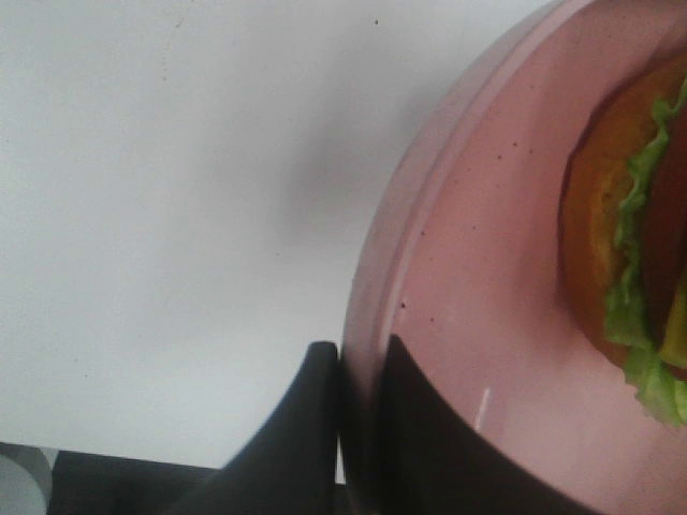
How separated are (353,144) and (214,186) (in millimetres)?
67

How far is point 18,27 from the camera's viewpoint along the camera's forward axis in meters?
0.198

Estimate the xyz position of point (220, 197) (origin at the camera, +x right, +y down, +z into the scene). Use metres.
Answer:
(-0.054, -0.017, 0.235)

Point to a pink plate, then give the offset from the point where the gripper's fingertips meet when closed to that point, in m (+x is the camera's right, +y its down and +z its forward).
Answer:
[483, 323], offset (0.036, -0.009, 0.019)

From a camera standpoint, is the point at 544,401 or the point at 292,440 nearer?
the point at 292,440

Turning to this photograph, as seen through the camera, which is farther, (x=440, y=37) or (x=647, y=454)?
(x=440, y=37)

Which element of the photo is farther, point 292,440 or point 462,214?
point 462,214

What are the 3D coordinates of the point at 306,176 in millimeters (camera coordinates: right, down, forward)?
(-17, -28, 247)

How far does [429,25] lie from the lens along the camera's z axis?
0.834 feet

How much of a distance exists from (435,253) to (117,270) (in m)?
0.152

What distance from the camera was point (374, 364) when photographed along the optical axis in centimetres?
9.5

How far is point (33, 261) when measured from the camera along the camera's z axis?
0.704 ft

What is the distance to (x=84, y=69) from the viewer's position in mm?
208

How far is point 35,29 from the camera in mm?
200

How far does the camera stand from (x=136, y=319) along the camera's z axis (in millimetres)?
233

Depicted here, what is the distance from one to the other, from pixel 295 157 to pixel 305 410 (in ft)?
0.566

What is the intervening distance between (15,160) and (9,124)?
13 mm

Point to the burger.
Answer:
[601, 247]

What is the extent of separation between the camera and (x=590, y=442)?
0.507ft
